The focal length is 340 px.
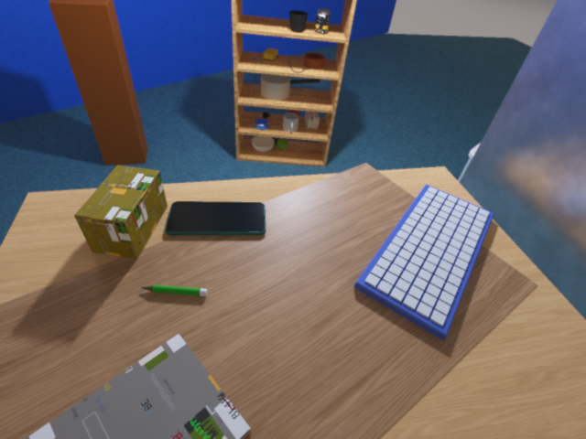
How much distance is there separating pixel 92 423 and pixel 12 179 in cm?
200.9

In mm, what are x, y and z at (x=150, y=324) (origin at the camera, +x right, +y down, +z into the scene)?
(-174, 128, 414)

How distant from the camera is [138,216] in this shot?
0.468 metres

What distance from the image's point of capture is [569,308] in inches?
19.24

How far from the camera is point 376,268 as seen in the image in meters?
0.488

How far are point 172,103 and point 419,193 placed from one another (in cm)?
241.6

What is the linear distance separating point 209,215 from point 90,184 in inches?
63.39

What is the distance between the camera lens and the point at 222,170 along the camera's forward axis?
2.024 meters

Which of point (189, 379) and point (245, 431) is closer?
point (245, 431)

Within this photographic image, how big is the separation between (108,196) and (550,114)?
2.351 ft

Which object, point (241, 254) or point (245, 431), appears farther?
point (241, 254)

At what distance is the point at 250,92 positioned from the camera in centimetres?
195.7

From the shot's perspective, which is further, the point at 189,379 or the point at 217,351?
the point at 217,351

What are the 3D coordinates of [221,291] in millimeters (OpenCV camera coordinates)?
(-97, 97, 457)

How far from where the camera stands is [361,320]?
443 millimetres

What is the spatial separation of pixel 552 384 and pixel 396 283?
0.209 meters

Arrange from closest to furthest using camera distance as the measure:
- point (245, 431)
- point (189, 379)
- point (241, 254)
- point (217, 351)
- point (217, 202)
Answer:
point (245, 431) < point (189, 379) < point (217, 351) < point (241, 254) < point (217, 202)

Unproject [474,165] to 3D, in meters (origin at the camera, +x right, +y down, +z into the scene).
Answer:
(0.404, -0.121, 0.751)

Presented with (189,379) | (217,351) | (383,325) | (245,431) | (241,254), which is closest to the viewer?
(245,431)

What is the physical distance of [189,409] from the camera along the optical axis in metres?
0.341

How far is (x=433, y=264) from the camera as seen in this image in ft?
1.650

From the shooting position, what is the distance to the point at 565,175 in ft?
1.837

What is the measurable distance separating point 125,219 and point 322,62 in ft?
5.434
